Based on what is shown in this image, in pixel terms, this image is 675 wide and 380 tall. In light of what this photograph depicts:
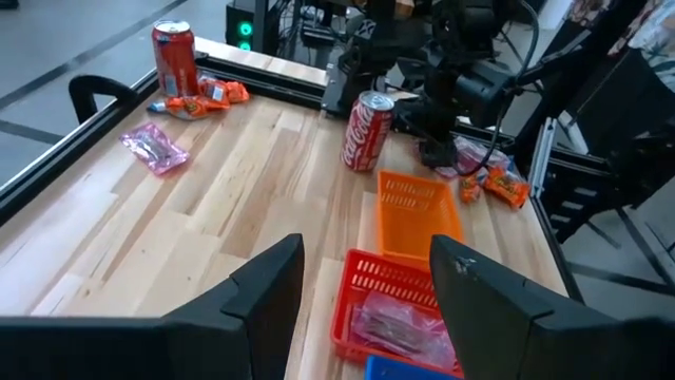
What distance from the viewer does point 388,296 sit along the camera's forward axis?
399mm

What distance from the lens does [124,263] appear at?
38.5cm

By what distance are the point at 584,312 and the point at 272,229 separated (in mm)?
425

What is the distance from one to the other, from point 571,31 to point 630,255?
85.86 inches

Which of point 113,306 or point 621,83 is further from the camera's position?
point 621,83

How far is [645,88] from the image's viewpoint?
2223mm

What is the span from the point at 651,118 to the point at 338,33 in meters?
2.111

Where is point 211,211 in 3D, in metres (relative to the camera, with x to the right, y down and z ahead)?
(-0.173, 0.025, 0.462)

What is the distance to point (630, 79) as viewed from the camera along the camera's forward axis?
240.3 centimetres

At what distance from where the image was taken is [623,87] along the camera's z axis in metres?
2.437

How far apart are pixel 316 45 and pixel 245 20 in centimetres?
72.5

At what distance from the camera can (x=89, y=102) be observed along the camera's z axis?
1.831 feet

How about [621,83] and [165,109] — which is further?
[621,83]

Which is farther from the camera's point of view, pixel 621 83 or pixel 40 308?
pixel 621 83

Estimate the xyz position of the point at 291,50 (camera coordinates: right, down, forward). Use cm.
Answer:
(-35.4, -105.4, 251.8)

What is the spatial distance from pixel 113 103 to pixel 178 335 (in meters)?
0.644

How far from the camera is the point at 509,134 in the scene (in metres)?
0.777

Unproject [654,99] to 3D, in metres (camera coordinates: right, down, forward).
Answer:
(1.982, -0.586, 2.131)

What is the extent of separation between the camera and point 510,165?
26.73 inches

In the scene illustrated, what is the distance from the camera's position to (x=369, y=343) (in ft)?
1.203

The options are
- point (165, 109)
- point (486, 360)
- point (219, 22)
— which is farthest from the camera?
point (219, 22)

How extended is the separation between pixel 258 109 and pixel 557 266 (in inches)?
22.87

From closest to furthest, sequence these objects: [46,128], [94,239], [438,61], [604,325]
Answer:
[604,325] < [94,239] < [438,61] < [46,128]
